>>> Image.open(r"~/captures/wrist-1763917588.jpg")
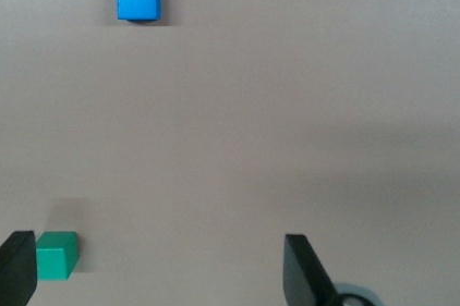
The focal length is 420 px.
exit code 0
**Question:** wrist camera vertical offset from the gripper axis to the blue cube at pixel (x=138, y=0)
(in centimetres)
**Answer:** up by 12.9

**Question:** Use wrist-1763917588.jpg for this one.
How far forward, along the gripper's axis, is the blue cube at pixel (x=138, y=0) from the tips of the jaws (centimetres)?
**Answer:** 37.5

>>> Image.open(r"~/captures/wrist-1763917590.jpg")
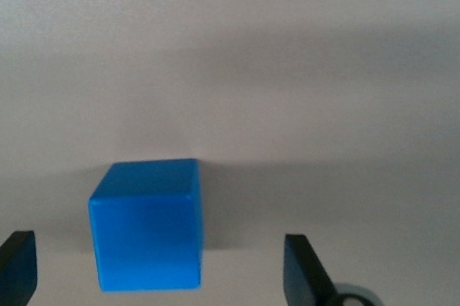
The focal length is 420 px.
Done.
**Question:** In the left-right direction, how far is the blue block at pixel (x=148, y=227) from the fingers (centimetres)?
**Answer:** left by 1.0

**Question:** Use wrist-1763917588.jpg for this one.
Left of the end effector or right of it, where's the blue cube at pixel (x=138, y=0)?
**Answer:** left

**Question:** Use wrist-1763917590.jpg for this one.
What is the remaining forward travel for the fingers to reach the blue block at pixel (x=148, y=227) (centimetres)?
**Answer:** 3.5

